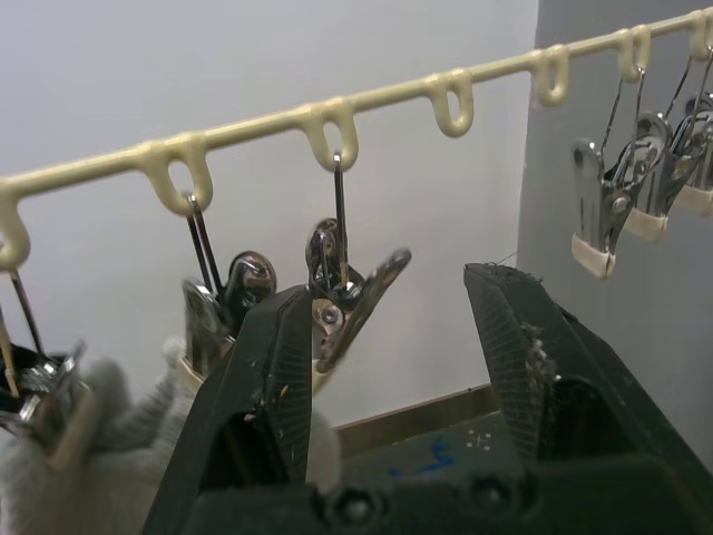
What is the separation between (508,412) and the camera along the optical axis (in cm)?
8.0

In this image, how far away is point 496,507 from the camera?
0.176 ft

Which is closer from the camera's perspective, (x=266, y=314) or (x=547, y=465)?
(x=547, y=465)

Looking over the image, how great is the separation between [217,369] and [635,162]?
0.21 metres

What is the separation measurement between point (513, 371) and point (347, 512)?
0.125ft

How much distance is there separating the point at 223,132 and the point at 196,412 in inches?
3.93

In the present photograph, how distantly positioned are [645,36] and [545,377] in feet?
0.60

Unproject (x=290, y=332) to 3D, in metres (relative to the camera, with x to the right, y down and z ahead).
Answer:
(-0.013, 0.012, 0.084)

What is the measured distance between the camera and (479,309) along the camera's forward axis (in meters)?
0.10

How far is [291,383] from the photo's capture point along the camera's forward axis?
3.07 inches

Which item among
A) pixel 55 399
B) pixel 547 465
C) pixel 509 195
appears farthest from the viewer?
pixel 509 195

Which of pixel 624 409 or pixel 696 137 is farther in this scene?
pixel 696 137

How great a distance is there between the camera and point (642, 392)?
64mm

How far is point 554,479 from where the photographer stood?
5.4cm

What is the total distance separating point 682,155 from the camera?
203mm

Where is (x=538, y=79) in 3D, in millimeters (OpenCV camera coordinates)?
(72, -75, 174)

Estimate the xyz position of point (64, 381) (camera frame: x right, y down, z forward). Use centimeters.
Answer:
(-9.4, 3.6, 14.1)

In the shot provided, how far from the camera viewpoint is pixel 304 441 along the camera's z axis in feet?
0.26

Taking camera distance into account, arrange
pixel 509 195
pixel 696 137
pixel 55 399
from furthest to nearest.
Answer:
pixel 509 195 → pixel 696 137 → pixel 55 399

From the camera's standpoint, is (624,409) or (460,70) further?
(460,70)

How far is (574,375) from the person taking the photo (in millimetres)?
66
